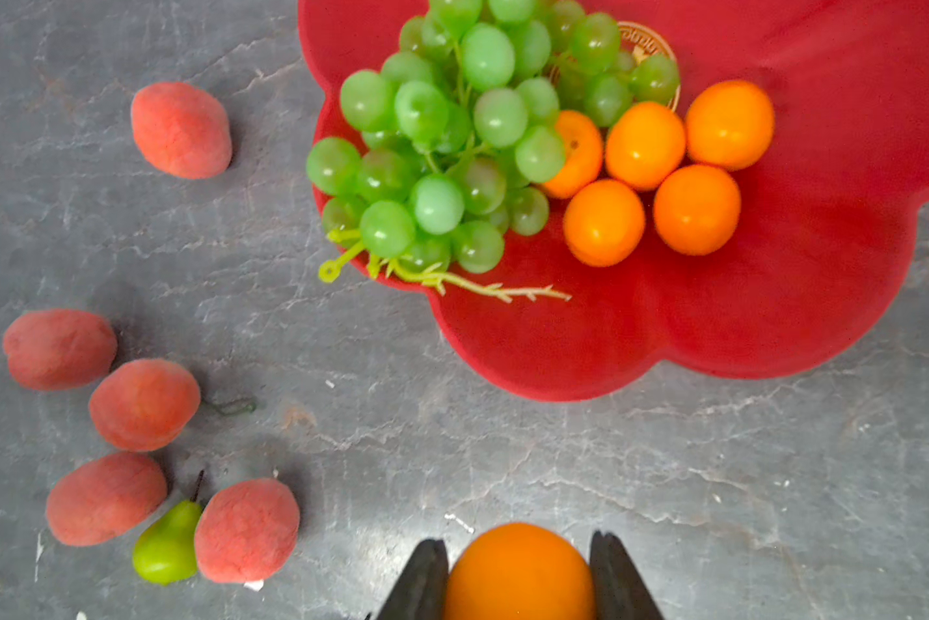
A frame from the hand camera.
> If you faced the camera, which of your ears, left or right, would be nearer to the red bowl located at (887, 25)?
Left
> A gripper heading camera-right to come level with the glossy orange fake fruit located at (644, 155) halts here. Which error is this, overshot or stopped short?
Stopped short
